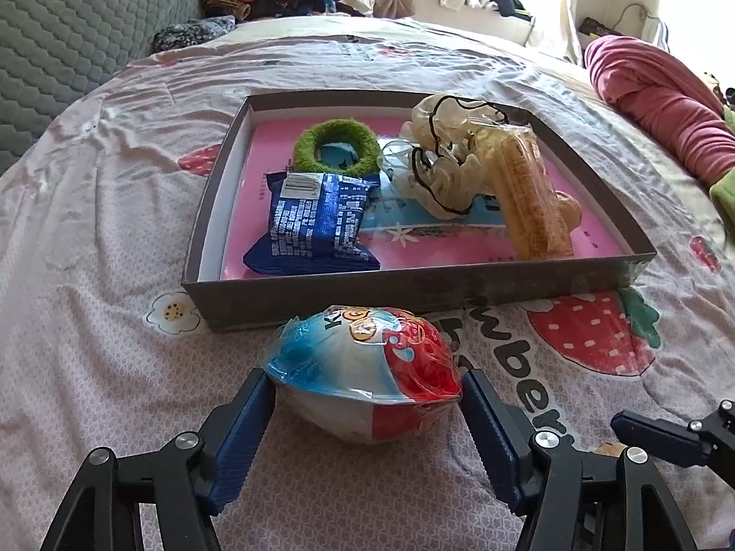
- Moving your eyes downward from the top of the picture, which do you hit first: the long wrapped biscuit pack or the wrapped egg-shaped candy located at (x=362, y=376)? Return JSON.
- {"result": "the long wrapped biscuit pack"}
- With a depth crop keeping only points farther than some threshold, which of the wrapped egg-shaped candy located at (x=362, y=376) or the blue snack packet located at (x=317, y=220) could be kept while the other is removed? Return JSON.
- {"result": "the blue snack packet"}
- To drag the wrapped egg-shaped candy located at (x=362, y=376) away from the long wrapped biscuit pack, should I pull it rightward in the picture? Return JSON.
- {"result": "no"}
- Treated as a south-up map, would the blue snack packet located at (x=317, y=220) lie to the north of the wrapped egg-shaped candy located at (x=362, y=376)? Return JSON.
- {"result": "no"}
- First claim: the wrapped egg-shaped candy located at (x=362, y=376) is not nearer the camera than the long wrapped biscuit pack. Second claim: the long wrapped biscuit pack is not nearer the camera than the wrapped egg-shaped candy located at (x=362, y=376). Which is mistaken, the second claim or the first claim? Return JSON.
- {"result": "the first claim"}
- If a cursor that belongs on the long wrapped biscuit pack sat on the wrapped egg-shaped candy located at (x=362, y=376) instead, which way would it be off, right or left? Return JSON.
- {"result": "left"}
